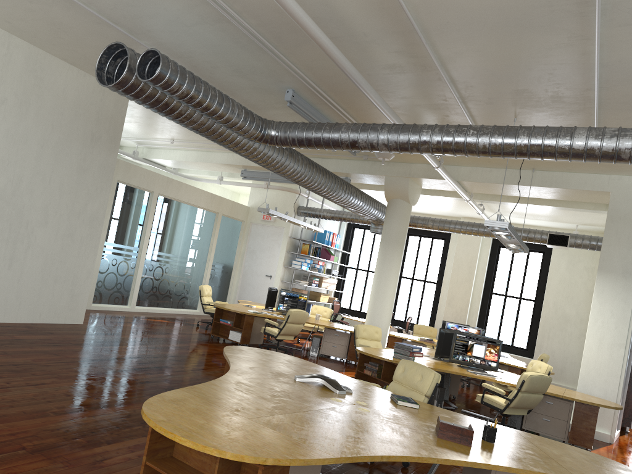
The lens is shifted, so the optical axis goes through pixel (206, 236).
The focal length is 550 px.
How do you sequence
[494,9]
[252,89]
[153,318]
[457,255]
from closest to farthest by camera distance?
[494,9], [252,89], [153,318], [457,255]

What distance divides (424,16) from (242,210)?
463 inches

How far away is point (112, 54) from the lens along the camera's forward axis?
6280mm

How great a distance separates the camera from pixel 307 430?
3.48 meters

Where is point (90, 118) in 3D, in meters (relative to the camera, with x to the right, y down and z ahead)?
(-2.07, -2.11, 9.76)

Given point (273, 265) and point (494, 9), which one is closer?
point (494, 9)

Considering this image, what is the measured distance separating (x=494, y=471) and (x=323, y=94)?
5.62m

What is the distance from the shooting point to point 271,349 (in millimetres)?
11843

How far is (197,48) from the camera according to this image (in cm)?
741

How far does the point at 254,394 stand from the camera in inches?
164

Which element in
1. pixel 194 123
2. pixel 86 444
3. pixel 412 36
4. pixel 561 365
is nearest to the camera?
pixel 86 444

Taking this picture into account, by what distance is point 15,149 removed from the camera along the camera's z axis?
28.4 feet

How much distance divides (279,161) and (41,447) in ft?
19.6

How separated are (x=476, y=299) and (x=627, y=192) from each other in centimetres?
788

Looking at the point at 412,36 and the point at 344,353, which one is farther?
the point at 344,353

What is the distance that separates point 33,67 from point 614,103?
8.00 meters

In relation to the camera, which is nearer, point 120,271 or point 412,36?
point 412,36

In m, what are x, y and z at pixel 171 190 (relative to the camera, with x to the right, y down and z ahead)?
(-0.90, -1.21, 14.18)

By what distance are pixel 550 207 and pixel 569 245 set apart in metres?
0.93

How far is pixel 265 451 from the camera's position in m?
2.92

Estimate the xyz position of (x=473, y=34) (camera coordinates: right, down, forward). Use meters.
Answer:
(2.71, -2.05, 5.56)

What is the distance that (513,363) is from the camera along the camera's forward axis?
11796 mm

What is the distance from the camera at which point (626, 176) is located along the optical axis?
929 cm
